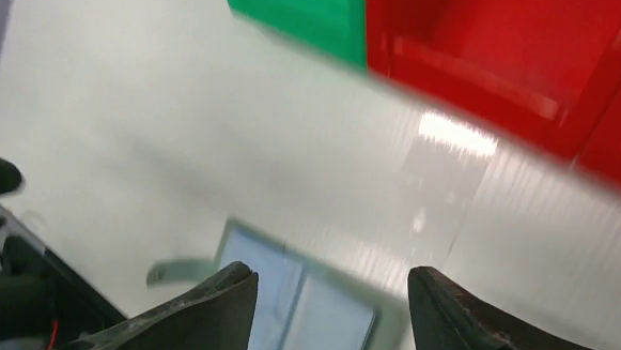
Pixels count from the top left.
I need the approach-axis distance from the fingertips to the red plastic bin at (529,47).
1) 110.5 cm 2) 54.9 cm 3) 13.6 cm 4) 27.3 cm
3
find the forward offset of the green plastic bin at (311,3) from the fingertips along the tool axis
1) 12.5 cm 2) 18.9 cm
2
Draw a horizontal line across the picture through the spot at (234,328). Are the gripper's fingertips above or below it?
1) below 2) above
2
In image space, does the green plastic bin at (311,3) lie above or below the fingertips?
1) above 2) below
1
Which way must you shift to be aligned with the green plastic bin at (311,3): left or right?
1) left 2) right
1
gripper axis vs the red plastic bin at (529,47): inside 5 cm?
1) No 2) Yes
1
